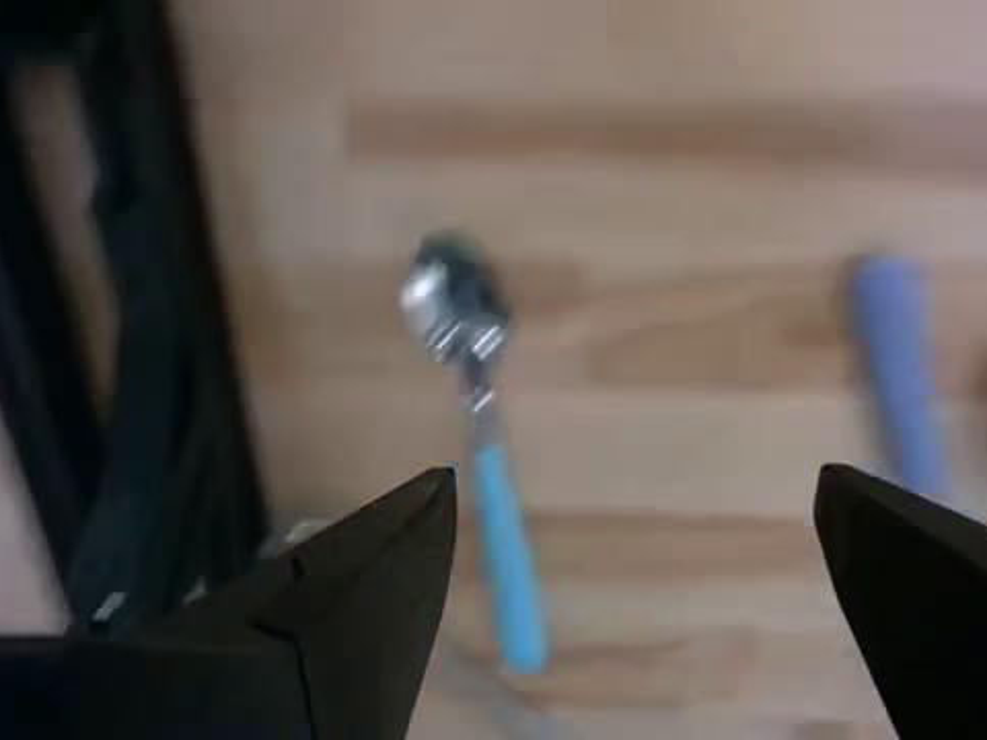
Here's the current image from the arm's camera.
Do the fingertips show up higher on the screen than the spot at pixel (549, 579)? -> Yes.
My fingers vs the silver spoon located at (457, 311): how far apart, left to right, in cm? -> 4.8 centimetres left.
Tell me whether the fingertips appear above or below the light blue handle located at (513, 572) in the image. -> Above.
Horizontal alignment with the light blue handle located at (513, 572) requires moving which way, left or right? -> Left.
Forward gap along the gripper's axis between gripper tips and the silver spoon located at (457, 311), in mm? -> Around 103 millimetres.
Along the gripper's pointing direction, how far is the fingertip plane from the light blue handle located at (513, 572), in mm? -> Around 101 millimetres.
